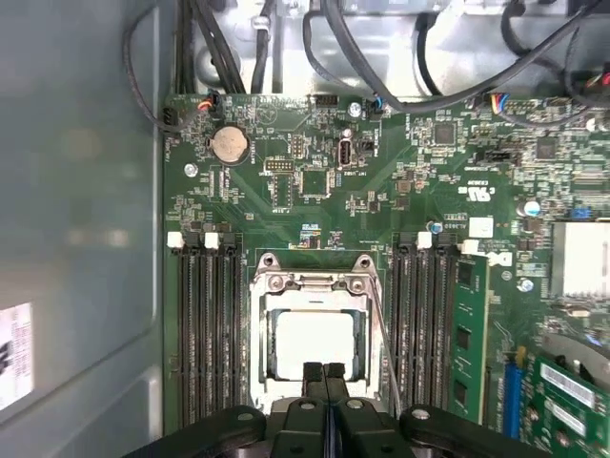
nearer the camera, the point at (303, 402) or the point at (172, 428): The point at (303, 402)
3D dist the point at (483, 222) to the point at (299, 209): 106mm
distance from camera to the point at (482, 31): 227mm
direct distance the point at (482, 31)–the point at (504, 367): 201mm
depth reading for the point at (504, 367): 220mm
